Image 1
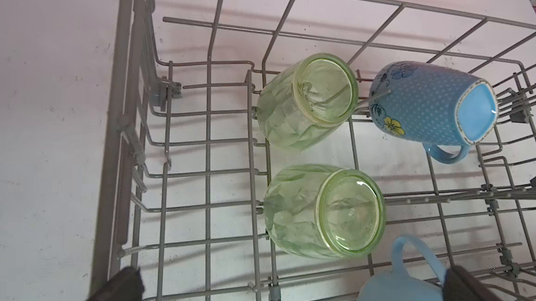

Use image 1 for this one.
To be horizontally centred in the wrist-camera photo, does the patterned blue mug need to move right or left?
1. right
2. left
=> 2.
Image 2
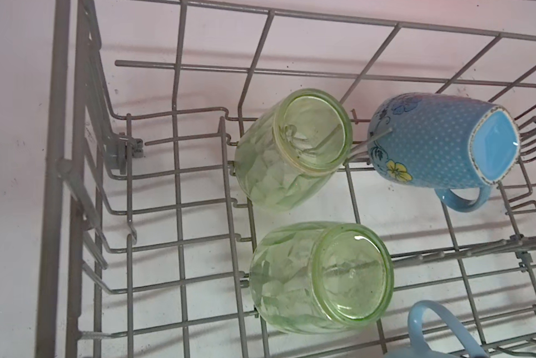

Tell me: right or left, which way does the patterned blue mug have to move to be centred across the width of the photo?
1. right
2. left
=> 2.
